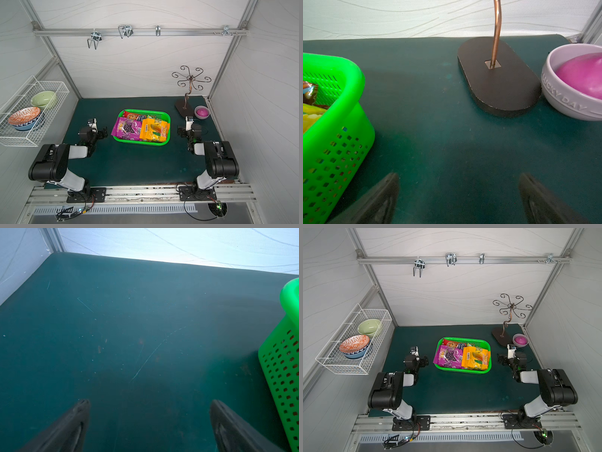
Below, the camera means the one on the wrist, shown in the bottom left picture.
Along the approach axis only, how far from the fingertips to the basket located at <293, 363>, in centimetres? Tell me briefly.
Around 4.3 cm to go.
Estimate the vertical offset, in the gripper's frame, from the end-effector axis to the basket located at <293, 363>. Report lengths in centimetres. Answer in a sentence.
You need 0.6 cm up.
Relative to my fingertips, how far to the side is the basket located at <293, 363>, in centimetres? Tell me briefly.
14.9 cm right, roughly.
